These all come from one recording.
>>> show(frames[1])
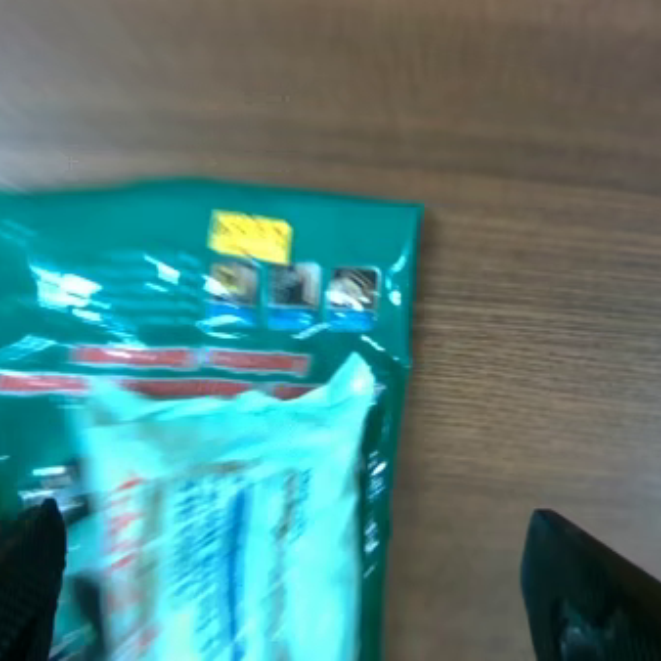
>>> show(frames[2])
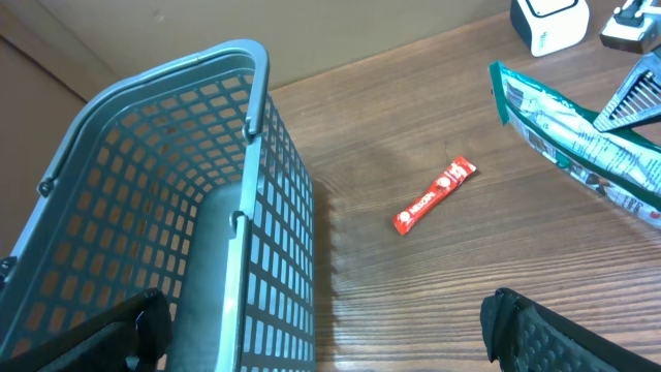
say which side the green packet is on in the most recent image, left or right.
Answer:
right
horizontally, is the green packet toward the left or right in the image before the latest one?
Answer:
left
